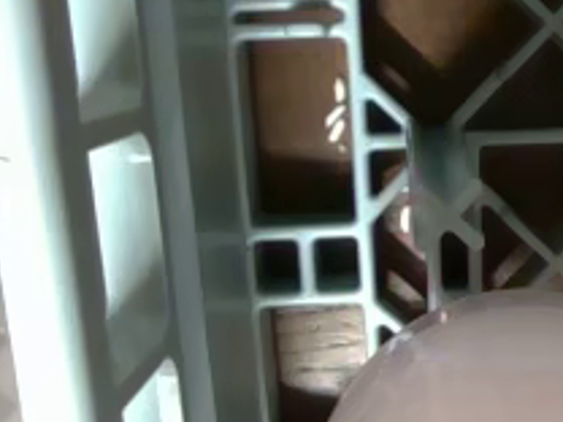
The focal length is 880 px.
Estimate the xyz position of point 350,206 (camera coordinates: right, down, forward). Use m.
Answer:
(0.017, -0.001, 0.213)

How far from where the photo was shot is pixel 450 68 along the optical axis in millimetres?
202

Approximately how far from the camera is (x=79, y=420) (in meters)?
0.13

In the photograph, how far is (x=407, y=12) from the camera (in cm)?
20.1

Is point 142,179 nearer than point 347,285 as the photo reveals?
Yes

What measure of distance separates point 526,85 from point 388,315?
63 millimetres

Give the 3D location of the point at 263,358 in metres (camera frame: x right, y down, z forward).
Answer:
(-0.003, 0.035, 0.214)

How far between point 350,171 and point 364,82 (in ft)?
0.08

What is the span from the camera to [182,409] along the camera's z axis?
16.3 centimetres

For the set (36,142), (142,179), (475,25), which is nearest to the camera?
(36,142)

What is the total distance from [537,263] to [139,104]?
99mm

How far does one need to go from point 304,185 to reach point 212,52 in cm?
4.1

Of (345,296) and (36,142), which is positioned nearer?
(36,142)

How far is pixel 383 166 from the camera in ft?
0.67

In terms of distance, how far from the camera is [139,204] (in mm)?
157

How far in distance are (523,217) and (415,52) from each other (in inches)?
1.80

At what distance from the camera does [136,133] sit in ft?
0.49

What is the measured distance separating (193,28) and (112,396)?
77 millimetres

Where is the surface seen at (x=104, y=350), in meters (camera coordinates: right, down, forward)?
(-0.024, 0.020, 0.133)

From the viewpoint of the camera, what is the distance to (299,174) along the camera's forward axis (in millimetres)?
215

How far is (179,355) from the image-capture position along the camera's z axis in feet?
0.54

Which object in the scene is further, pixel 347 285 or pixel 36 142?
pixel 347 285

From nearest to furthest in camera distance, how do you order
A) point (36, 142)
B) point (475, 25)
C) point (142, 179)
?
point (36, 142) < point (142, 179) < point (475, 25)
